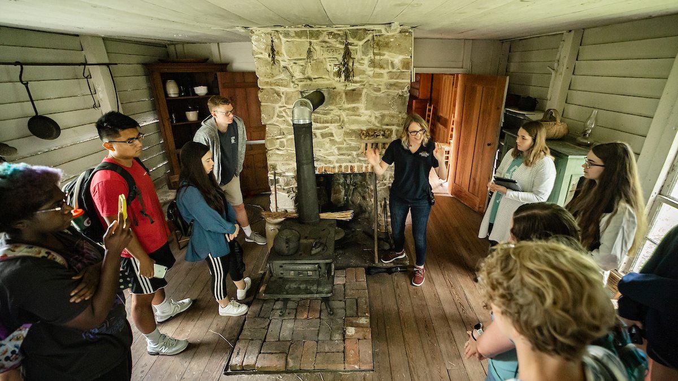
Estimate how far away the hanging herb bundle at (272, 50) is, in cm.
314.6
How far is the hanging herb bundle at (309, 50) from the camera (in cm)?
316.0
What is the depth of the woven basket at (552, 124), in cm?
304.9
